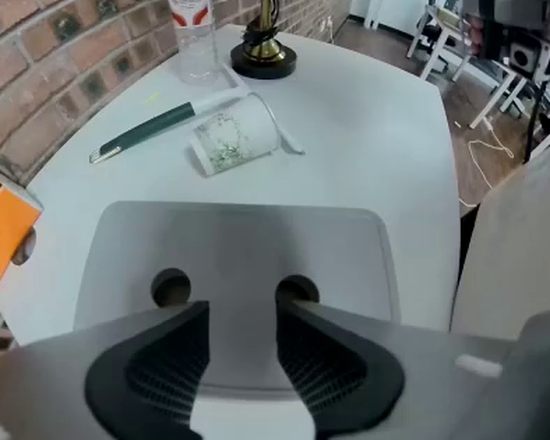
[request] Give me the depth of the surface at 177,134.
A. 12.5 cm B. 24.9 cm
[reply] B. 24.9 cm
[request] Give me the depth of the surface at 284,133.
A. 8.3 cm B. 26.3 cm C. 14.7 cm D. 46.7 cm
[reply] B. 26.3 cm
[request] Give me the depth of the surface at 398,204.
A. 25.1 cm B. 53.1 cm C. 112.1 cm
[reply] A. 25.1 cm
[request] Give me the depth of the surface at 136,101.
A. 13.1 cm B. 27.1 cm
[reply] B. 27.1 cm
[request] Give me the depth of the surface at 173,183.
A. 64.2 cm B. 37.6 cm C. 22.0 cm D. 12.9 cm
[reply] C. 22.0 cm
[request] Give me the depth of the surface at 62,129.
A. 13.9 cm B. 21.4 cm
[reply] B. 21.4 cm
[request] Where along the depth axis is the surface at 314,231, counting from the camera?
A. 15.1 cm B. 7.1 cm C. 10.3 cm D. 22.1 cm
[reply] D. 22.1 cm
